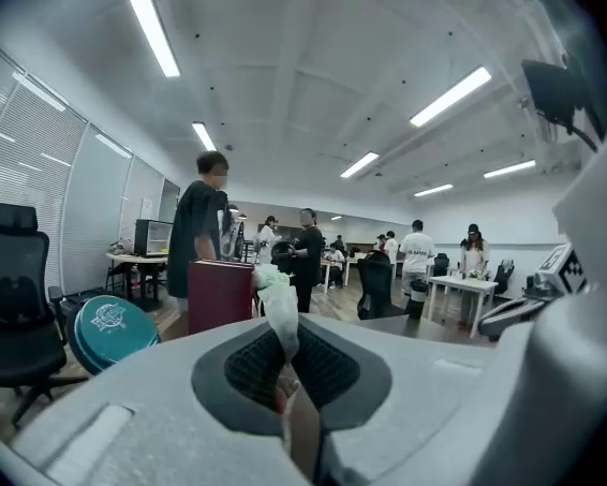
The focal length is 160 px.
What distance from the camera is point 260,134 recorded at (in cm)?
344.5

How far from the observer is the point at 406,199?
560.6 cm

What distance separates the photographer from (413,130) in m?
2.673

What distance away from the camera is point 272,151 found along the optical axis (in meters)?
4.172

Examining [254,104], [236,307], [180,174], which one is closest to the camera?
[236,307]

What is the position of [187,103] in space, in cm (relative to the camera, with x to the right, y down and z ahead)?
(-214.9, -265.7, 198.8)

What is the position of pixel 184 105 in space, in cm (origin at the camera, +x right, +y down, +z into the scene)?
(-222.2, -265.3, 201.8)

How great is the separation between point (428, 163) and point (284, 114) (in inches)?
151.13

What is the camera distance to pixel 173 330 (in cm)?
42.4

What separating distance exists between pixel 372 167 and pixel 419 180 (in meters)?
1.745

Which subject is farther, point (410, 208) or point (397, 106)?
point (410, 208)

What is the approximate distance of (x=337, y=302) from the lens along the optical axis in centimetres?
322.4

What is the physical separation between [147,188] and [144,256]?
1.892 meters

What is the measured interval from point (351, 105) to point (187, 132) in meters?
3.632

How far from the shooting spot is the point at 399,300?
10.929ft

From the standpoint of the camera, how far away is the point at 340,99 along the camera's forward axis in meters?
2.347

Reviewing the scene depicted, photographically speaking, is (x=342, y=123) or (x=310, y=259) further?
(x=342, y=123)

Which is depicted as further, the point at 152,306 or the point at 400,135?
the point at 400,135

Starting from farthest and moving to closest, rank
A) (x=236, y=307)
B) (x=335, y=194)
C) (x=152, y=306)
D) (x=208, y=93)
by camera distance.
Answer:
(x=335, y=194) > (x=208, y=93) > (x=152, y=306) > (x=236, y=307)

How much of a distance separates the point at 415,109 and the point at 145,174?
527.5 centimetres

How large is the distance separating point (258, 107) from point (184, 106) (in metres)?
1.503

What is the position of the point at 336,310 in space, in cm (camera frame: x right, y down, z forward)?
(58.6, 119.0, 275.0)

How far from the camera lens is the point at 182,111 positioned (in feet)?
6.946
